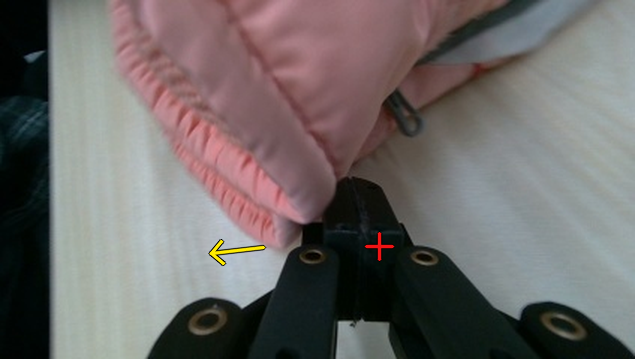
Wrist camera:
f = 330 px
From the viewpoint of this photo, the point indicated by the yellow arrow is 127 millimetres away.
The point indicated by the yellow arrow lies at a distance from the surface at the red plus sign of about 78 millimetres.
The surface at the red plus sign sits 73 millimetres from the camera.
